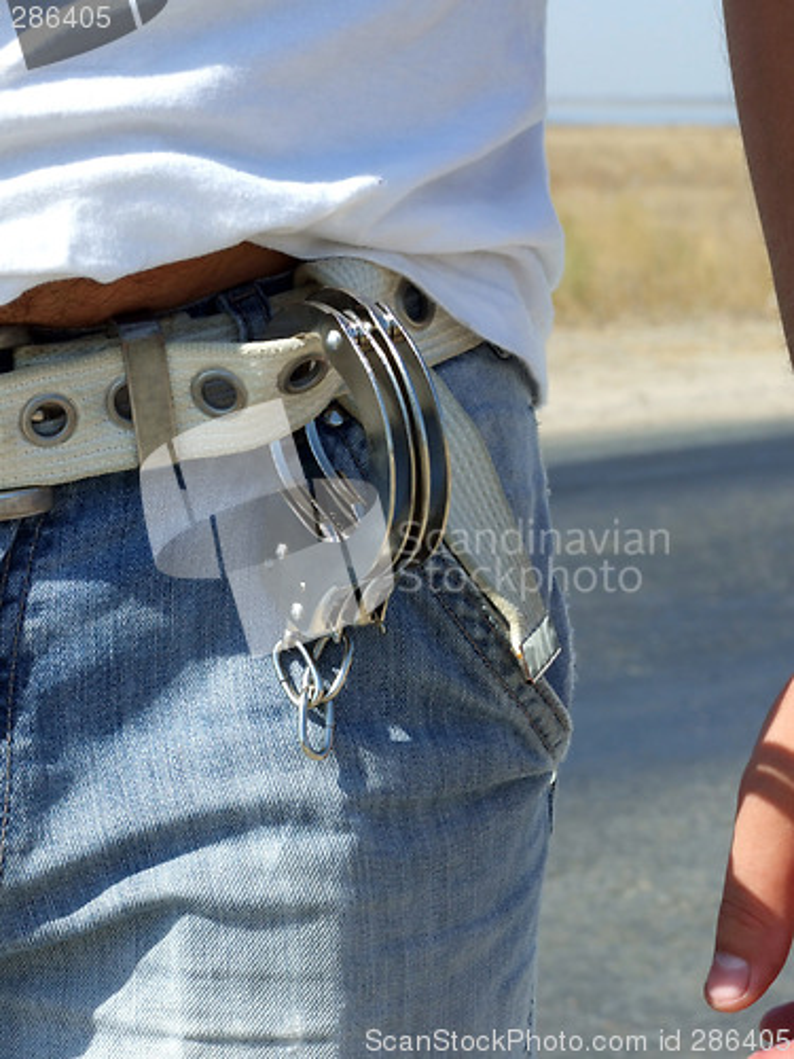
Prompt: The handcuffs seen at <344, 500> — how long is it?
[A] 0.08 m
[B] 0.14 m
Response: [B]

Prompt: Looking at the picture, what's the actual width of the handcuff chain?
[A] 0.04 m
[B] 0.02 m
Response: [B]

